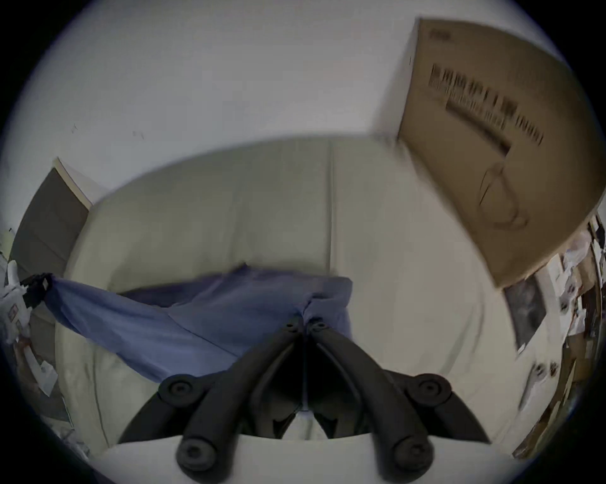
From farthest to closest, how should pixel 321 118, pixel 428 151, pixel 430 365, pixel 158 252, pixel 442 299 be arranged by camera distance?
pixel 321 118, pixel 428 151, pixel 158 252, pixel 442 299, pixel 430 365

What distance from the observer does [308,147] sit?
1.328 feet

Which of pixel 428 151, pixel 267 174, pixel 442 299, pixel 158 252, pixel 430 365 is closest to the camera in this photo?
pixel 430 365

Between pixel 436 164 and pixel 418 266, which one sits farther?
pixel 436 164

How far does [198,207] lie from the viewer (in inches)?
12.41

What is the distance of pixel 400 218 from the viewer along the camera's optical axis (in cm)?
28.2

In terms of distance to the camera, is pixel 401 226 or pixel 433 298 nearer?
pixel 433 298

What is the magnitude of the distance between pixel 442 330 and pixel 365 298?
0.435ft

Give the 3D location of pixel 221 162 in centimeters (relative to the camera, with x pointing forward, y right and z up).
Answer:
(39.2, -20.5, 20.0)

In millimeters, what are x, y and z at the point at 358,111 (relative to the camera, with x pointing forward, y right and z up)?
(467, 181, 431)

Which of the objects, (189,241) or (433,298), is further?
(189,241)

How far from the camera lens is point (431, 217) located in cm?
28.3

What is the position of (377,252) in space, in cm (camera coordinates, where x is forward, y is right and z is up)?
(25.1, 11.1, -1.5)

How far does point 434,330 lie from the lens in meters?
0.18

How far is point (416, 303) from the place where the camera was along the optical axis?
208 mm

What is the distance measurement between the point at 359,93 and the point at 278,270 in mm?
568

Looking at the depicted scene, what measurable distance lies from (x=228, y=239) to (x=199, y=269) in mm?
68

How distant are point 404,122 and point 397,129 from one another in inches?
1.74

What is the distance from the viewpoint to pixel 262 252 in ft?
0.85

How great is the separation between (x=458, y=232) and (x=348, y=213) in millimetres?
232

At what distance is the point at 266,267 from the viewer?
24.6 cm

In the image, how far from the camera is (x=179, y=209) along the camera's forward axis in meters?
0.32

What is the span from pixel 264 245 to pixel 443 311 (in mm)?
289
